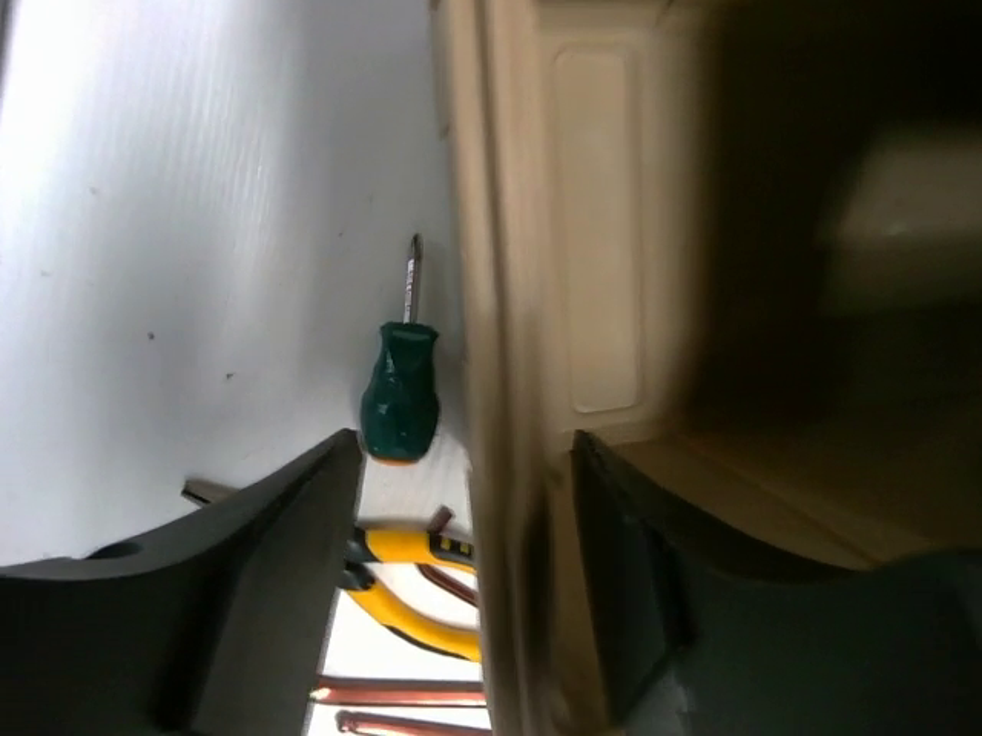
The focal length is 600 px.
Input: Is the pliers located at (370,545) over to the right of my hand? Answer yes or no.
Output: No
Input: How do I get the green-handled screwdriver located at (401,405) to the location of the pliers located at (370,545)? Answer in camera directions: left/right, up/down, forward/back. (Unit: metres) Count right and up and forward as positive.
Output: [-0.018, -0.065, 0.025]
